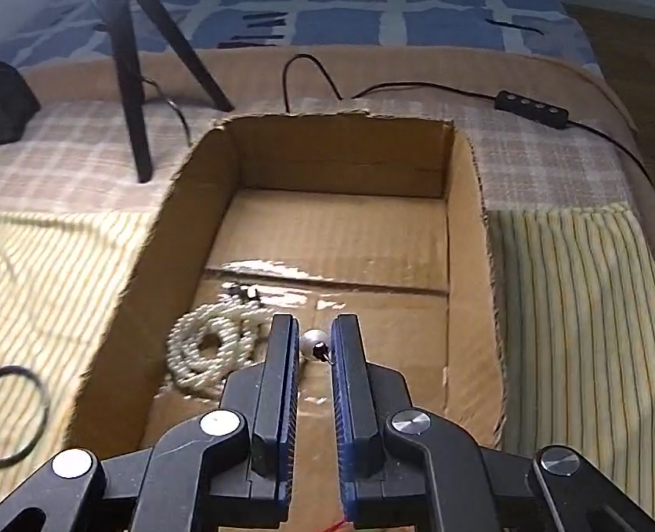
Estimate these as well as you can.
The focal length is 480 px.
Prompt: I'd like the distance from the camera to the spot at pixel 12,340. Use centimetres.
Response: The camera is 28.0 centimetres from the spot at pixel 12,340.

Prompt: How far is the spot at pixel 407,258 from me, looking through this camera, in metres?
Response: 0.295 metres or so.

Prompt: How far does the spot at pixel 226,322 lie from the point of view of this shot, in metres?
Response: The spot at pixel 226,322 sits about 0.258 metres away.

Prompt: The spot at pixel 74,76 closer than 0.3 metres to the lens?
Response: No

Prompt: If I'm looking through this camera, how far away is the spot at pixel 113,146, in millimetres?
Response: Maybe 408 millimetres.

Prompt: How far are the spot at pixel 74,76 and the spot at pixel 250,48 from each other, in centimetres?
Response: Approximately 22.9 centimetres.

